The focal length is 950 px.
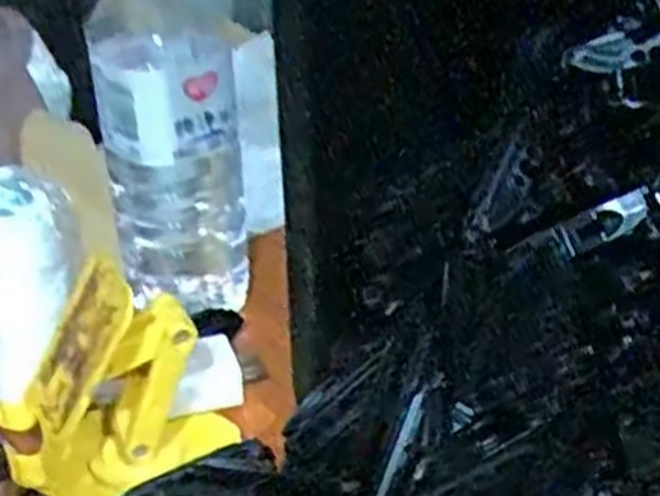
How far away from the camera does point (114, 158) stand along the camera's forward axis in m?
0.506

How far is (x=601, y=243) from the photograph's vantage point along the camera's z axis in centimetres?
40.2

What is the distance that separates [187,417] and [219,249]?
11.0 centimetres

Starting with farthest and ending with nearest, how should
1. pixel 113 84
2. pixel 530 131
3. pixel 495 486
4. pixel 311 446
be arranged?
pixel 113 84, pixel 530 131, pixel 311 446, pixel 495 486

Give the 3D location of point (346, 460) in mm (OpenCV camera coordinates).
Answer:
(7, 85, 374)

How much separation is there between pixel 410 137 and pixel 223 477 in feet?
0.546

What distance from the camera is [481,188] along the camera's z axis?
432 mm

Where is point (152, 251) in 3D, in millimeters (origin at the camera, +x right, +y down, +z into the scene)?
(-96, 2, 519)

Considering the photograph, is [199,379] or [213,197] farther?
[213,197]

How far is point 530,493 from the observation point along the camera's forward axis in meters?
0.326

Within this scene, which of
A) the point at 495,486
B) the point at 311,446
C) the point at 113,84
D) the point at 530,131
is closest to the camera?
the point at 495,486

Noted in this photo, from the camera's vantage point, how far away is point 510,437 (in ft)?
1.141

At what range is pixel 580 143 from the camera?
1.421 ft

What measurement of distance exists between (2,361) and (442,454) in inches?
10.33

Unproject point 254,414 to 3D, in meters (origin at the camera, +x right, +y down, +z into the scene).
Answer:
(-0.038, 0.084, 0.477)

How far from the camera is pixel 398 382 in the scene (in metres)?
0.386

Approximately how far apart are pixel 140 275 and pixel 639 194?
27.4 cm

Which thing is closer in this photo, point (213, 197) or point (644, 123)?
point (644, 123)

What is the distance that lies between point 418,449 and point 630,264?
0.123 meters

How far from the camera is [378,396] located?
1.268 feet

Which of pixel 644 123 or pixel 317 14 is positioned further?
pixel 644 123

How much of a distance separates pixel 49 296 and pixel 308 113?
17.4 centimetres

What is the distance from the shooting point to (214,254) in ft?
1.720
